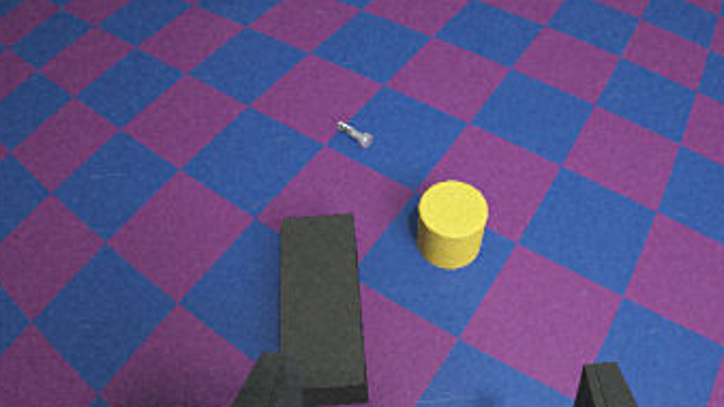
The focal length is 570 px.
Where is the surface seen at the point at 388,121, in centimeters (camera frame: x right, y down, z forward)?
(1.4, -4.2, 28.9)

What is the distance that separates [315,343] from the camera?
0.20 meters

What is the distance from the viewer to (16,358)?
0.712 feet

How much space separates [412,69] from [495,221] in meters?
0.11

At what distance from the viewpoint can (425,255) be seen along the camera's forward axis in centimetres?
23.8

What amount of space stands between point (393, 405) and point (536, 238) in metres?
0.10

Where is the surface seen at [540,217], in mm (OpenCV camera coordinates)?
(82, 7, 250)

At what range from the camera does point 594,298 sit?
22.4 cm

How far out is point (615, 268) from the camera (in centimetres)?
23.1

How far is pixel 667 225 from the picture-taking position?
242 mm

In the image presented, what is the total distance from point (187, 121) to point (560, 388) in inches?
8.96

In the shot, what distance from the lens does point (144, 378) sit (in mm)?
213

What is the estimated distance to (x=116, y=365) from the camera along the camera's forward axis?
0.709ft

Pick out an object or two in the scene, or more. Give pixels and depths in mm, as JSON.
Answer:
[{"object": "bolt", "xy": [354, 133], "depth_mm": 278}, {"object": "block", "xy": [322, 309], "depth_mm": 203}, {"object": "cylinder", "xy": [450, 223], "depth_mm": 219}]
